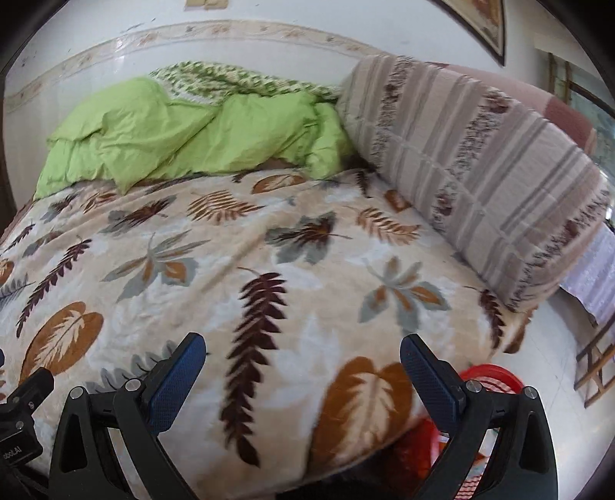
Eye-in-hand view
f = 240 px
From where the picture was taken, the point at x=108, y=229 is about 338 mm away.
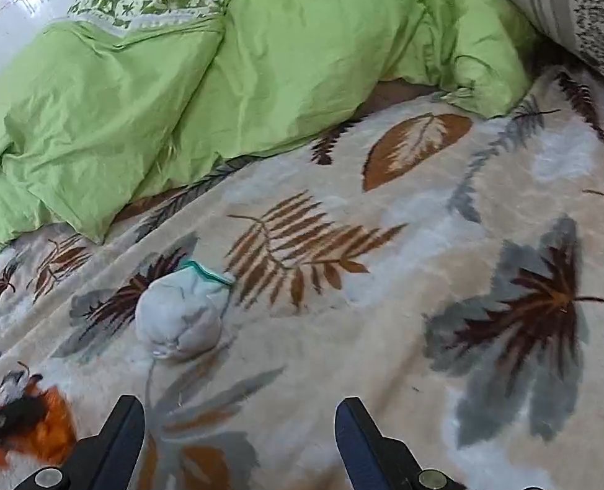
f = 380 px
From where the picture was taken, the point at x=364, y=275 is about 277 mm away.
